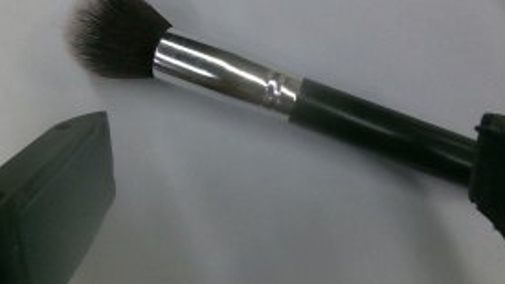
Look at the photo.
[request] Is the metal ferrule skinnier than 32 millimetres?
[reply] Yes
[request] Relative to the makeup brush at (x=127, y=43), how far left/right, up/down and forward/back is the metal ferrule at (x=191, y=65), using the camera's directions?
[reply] 22 millimetres right / 7 millimetres down / 2 millimetres forward
